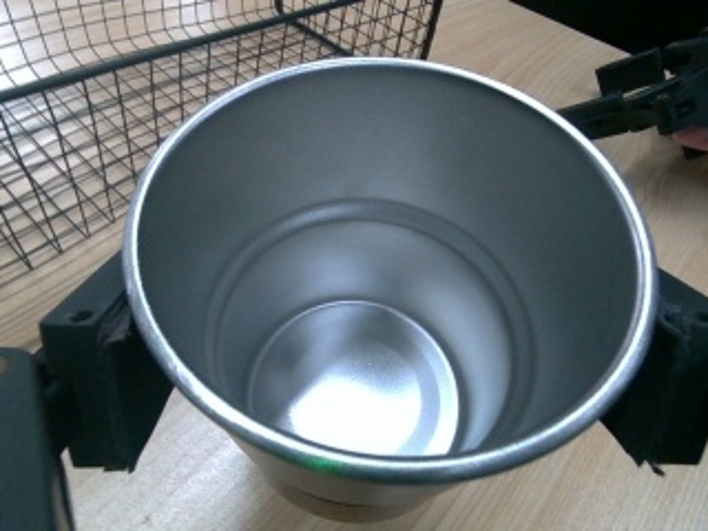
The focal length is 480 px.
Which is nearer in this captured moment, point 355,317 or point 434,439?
point 434,439

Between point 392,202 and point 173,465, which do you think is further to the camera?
point 173,465

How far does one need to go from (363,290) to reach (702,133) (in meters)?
0.245

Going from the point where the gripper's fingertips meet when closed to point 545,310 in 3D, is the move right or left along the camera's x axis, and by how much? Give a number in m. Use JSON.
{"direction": "right", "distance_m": 0.032}

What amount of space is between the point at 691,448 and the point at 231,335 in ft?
0.301

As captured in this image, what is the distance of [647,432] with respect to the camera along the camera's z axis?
78 mm

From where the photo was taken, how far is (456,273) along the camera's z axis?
123 millimetres

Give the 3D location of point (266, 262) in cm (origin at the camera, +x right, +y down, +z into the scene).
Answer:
(-2.2, -0.1, 11.9)

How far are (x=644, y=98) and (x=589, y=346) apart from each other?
24.9 cm

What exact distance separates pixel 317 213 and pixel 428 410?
0.058 metres

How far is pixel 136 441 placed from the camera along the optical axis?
3.14 inches

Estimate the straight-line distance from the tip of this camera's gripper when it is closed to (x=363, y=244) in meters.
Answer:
0.019

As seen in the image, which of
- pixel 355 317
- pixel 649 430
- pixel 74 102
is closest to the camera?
pixel 649 430

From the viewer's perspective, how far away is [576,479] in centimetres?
17.8

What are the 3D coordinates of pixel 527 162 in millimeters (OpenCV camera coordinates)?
(35, -21, 97)

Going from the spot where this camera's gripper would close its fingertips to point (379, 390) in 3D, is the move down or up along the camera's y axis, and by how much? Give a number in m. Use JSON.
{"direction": "down", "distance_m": 0.031}

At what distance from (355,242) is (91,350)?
0.242 ft

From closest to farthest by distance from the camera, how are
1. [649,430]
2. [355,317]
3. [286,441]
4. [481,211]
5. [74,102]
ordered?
1. [286,441]
2. [649,430]
3. [481,211]
4. [355,317]
5. [74,102]

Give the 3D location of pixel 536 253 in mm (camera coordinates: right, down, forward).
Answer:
(37, -3, 100)

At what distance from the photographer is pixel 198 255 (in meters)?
0.094

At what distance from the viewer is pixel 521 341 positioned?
10.4cm

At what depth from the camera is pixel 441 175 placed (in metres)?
0.111

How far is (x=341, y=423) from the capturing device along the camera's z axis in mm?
121

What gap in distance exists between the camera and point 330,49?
0.354 meters

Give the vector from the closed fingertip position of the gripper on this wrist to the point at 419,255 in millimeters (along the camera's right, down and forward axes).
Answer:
(11, -5, 16)

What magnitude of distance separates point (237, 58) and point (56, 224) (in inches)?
6.78

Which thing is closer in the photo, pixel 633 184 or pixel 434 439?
pixel 434 439
